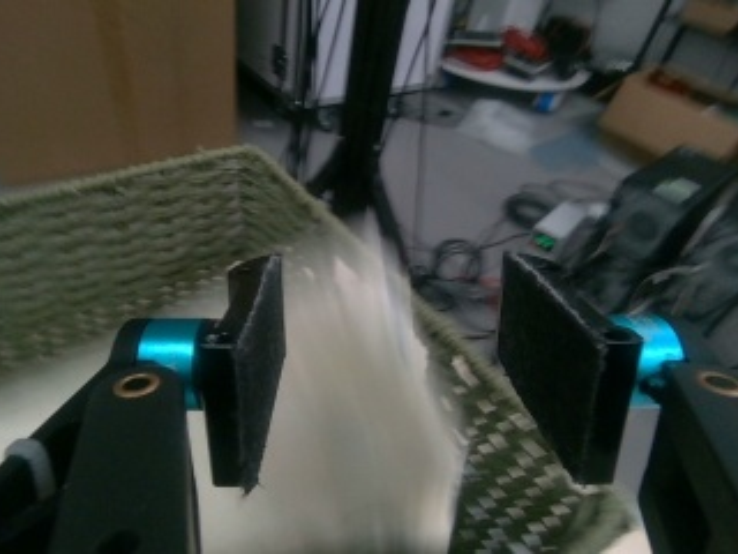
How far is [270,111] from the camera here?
203.1 centimetres

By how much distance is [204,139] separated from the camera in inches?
68.72

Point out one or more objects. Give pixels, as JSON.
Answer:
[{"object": "cloth", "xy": [360, 451]}]

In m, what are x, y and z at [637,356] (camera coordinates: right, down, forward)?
(0.038, 0.011, 0.072)

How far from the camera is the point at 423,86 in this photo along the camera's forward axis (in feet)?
7.18

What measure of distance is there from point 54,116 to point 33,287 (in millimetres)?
1379

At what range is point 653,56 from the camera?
2595 mm

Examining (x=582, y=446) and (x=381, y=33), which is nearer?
(x=582, y=446)

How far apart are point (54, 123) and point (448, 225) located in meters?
1.23

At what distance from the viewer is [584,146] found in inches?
90.21

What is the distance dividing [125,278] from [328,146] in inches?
64.40

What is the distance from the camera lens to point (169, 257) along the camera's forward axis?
303 mm

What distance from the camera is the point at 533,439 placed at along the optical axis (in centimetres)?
18.0

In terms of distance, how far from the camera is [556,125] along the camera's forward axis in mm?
2419

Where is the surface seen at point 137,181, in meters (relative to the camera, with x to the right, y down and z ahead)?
(-0.125, -0.052, 0.262)

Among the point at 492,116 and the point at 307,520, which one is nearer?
the point at 307,520

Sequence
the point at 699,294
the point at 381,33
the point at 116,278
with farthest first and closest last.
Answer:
the point at 699,294 → the point at 381,33 → the point at 116,278

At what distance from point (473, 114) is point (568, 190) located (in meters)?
0.59
